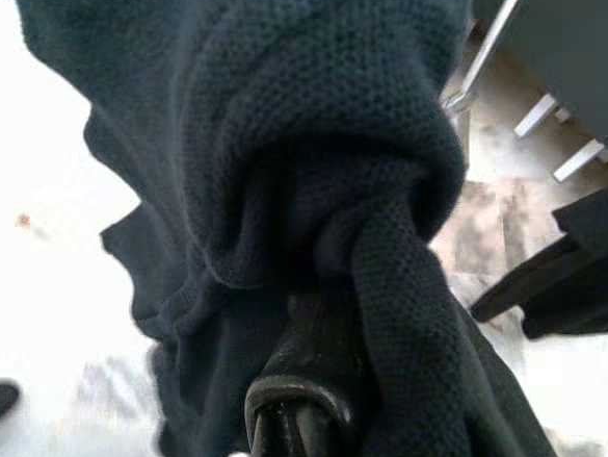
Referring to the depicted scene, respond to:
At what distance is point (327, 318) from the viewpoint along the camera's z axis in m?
0.064

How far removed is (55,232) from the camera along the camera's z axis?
0.870 meters

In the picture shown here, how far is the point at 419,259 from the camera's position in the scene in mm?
56

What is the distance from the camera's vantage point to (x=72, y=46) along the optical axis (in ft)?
0.293

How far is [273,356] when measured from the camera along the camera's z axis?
6.2 cm

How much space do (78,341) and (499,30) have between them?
0.984m

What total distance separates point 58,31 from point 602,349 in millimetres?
1210

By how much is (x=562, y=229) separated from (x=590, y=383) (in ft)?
1.857

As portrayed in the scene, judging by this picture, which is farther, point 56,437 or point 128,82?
point 56,437

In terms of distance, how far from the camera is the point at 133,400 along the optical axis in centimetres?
73.9

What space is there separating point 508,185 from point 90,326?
113.2cm

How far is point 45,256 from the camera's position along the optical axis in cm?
83.9

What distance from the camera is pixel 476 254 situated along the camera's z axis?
1.055m

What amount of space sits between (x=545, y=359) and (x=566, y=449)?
0.176 m

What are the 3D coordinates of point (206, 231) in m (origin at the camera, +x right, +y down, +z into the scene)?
(-0.015, 0.001, 0.066)

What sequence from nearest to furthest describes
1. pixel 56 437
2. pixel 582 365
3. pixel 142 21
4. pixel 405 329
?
pixel 405 329, pixel 142 21, pixel 56 437, pixel 582 365

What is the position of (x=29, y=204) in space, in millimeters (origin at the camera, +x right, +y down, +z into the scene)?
(-593, -52, 891)

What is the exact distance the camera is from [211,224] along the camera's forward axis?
6.5 centimetres

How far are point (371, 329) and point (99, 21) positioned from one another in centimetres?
7.9

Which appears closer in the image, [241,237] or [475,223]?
[241,237]

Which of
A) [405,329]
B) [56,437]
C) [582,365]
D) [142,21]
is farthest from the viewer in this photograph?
[582,365]

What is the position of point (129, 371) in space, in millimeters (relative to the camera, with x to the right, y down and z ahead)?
(-321, 262, 761)

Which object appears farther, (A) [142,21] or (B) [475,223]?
(B) [475,223]
